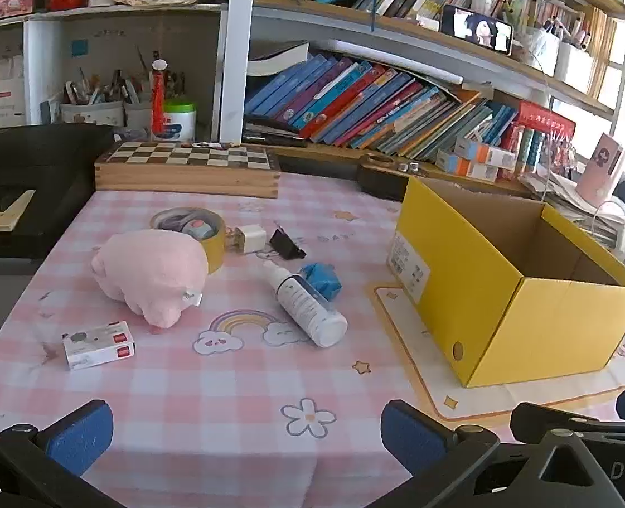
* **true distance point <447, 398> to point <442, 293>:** 106 millimeters
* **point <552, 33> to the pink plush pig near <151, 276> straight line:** 923 millimeters
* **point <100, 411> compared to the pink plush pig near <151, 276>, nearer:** point <100, 411>
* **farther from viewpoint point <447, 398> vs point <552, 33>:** point <552, 33>
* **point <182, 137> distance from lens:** 764 millimeters
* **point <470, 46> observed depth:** 717 millimeters
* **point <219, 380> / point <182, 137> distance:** 596 millimeters
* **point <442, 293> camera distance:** 392 millimeters
